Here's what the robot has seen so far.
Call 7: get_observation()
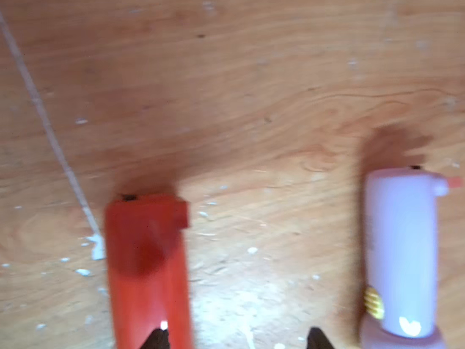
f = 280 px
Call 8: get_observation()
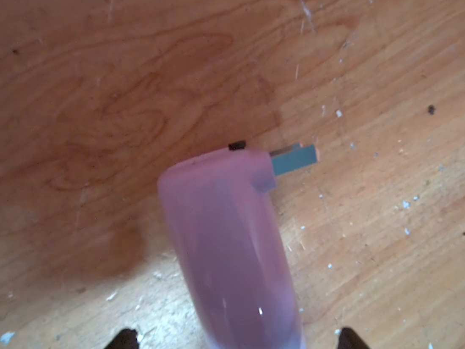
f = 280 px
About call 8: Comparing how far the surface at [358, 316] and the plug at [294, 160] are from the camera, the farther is the surface at [358, 316].
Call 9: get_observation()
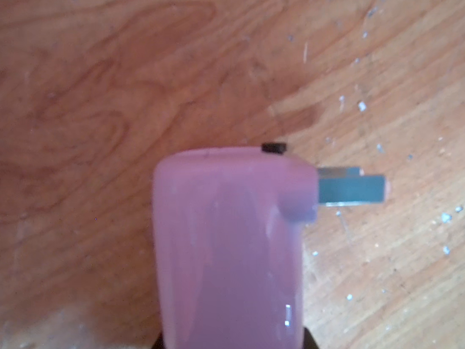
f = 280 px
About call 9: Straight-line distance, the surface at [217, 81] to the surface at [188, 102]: 1.0 centimetres.
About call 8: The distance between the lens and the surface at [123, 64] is 10.0 centimetres.
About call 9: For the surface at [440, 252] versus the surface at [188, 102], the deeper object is the surface at [440, 252].
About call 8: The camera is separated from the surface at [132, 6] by 9.8 centimetres.
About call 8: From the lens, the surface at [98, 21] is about 9.6 centimetres away.
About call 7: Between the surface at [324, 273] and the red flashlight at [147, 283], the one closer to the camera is the red flashlight at [147, 283].
